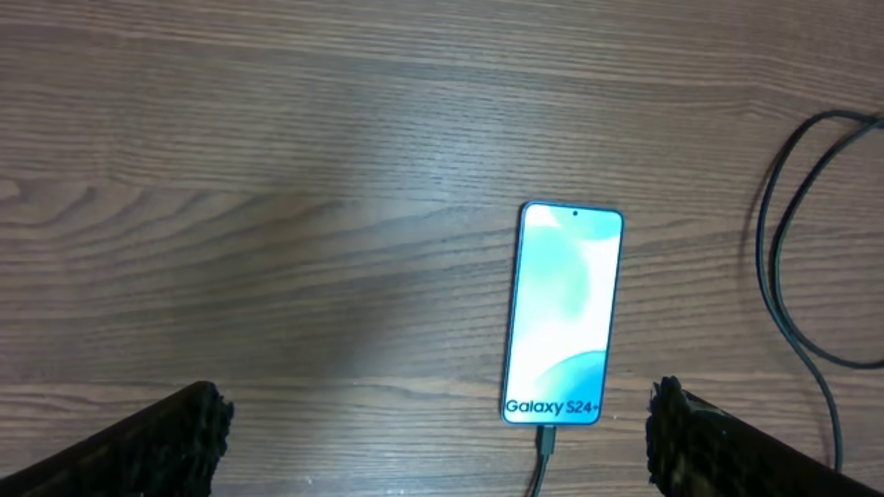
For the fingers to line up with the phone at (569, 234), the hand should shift 8.8 cm right.
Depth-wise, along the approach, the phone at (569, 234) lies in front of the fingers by 21.4 cm.
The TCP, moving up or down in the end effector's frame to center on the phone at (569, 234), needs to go 5.5 cm down.
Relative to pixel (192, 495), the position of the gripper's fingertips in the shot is higher.
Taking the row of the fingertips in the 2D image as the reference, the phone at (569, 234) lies above it.
